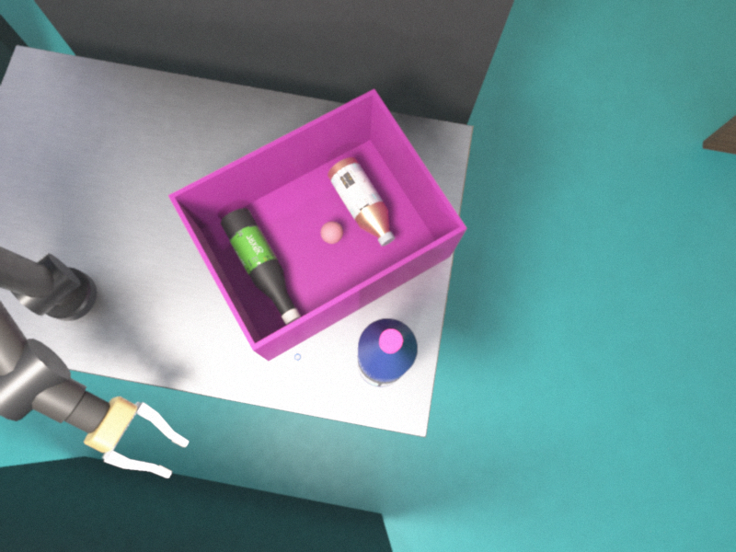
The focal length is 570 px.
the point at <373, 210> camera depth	41.8 inches
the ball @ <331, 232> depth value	42.2 inches
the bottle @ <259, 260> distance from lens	40.8 inches
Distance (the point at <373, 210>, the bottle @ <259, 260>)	9.0 inches
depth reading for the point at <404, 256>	43.6 inches
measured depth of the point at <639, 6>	93.6 inches
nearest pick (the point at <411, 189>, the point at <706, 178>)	The point at <411, 189>
